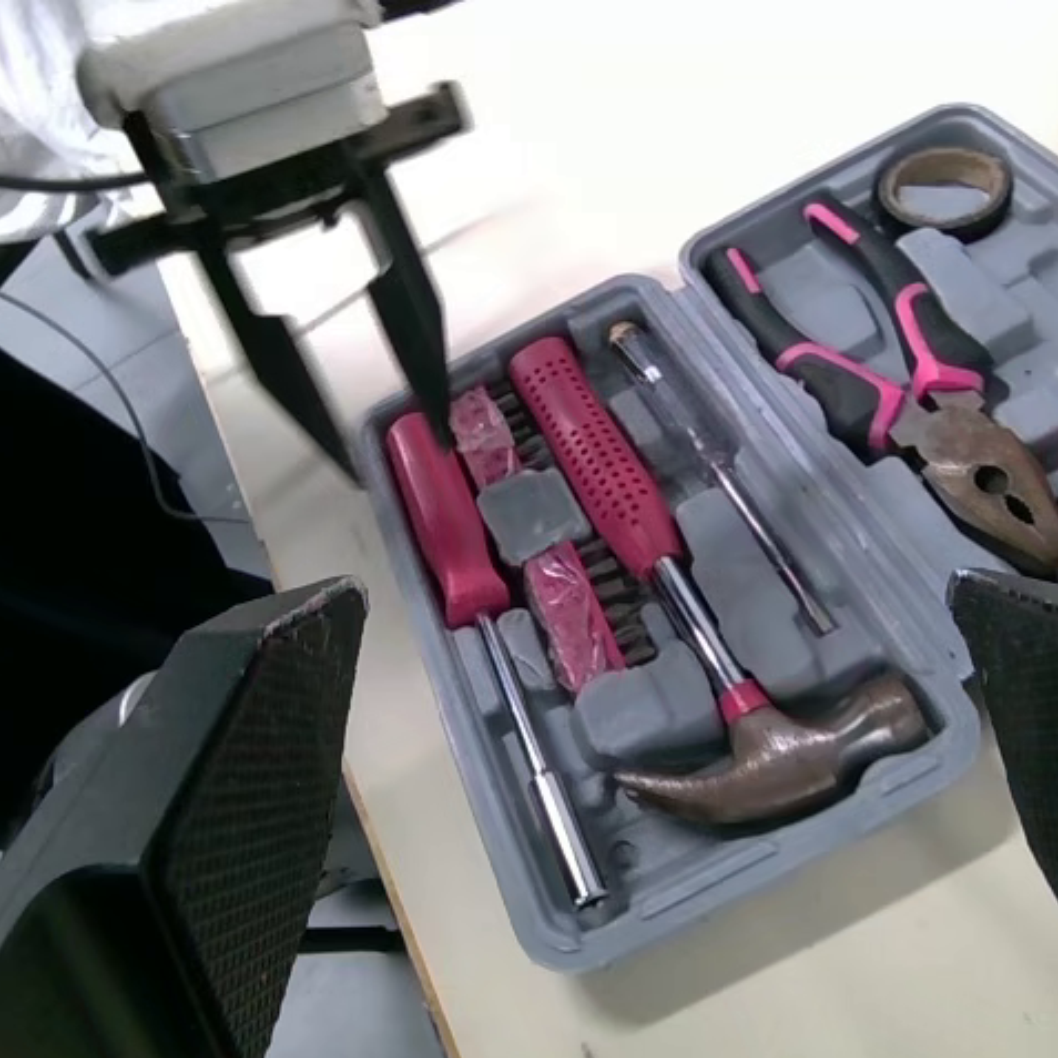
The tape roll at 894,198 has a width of 4.4 cm.
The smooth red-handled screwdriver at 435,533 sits 27.0 cm from the camera.
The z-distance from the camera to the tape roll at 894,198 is 29.8 cm.
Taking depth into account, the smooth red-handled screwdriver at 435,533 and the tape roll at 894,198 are 19.3 cm apart.
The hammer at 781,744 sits 21.0 cm from the camera.
